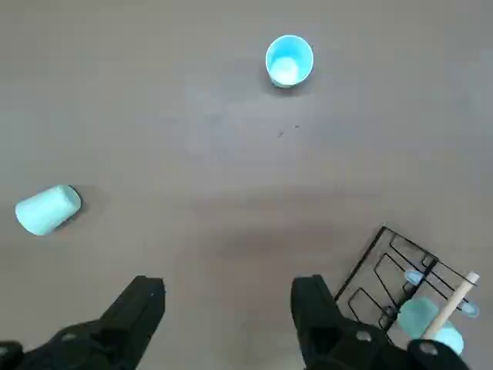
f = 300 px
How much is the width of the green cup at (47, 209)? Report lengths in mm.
~71 mm
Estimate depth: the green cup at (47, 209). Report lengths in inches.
~21.0 in
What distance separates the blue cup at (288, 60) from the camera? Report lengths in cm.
~53.5 cm
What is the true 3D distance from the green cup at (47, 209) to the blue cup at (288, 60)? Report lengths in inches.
~20.1 in
